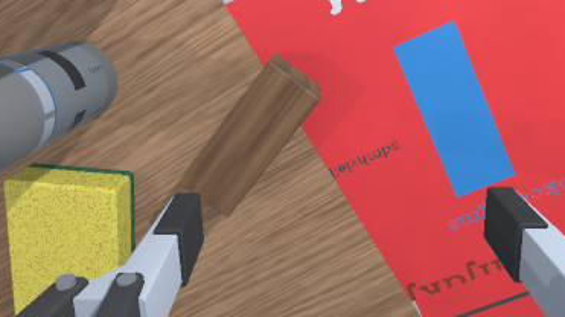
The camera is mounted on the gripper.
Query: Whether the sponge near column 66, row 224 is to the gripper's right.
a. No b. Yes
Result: a.
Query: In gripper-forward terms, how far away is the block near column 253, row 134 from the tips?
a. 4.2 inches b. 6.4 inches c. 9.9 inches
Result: a.
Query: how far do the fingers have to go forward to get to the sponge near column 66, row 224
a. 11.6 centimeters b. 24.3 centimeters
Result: a.
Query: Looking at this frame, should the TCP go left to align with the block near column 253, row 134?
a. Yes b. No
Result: a.
